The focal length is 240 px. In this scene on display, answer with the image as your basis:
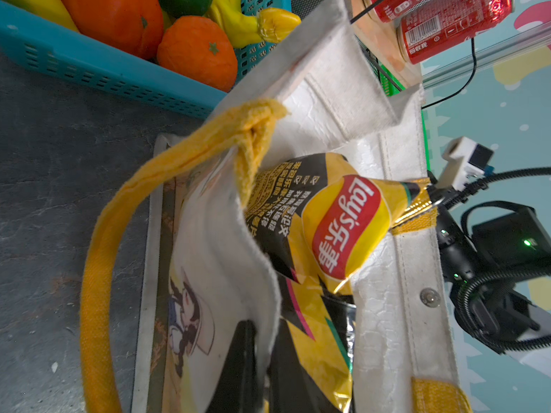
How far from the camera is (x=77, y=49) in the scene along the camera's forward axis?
0.119 metres

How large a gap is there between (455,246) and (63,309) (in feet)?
1.445

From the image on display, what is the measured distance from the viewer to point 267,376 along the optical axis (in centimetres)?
7.0

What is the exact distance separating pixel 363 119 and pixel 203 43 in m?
0.146

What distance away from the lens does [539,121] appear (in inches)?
24.08

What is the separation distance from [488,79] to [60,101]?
3.106 ft

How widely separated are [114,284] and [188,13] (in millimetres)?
245

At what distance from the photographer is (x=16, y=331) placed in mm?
163

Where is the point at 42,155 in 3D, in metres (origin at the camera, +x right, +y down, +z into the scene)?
(-0.189, -0.039, 0.179)

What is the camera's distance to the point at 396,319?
217 millimetres

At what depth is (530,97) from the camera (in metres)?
0.623

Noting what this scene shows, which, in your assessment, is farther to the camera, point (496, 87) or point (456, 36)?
point (496, 87)

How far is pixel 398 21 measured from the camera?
0.352m

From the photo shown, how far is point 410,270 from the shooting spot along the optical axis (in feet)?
0.725

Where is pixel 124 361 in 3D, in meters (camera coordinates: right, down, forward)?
(-0.136, 0.130, 0.209)

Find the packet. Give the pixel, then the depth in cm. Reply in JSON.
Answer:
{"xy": [340, 229], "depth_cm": 11.9}

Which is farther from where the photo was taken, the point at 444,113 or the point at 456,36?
the point at 444,113
